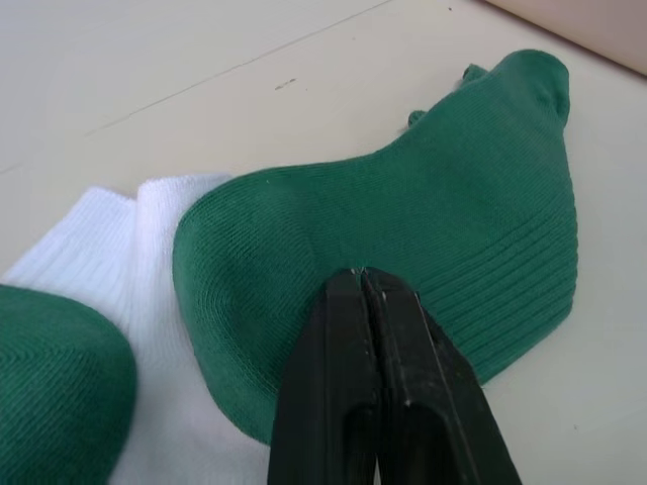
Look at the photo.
Give the depth of the spot at pixel column 246, row 218 relative to the camera.
Roughly 3.8 inches
Is the distance from the camera to the spot at pixel column 386, row 284 greater than the distance to the white sock at column 122, row 244? True or false?
False
Distance of the green sock at column 426, row 232 from the lens?
Roughly 4.5 inches
What distance separates the spot at pixel column 550, row 259 from the camera?
Roughly 4.5 inches
How much more distant than the spot at pixel column 499, row 305 is the spot at pixel column 175, row 127?
Roughly 1.6 inches
How far does the camera sit from the spot at pixel column 241, row 222?
Roughly 3.7 inches
How far is the white sock at column 122, row 244 away from the spot at pixel column 241, row 222?
Roughly 1.4 inches
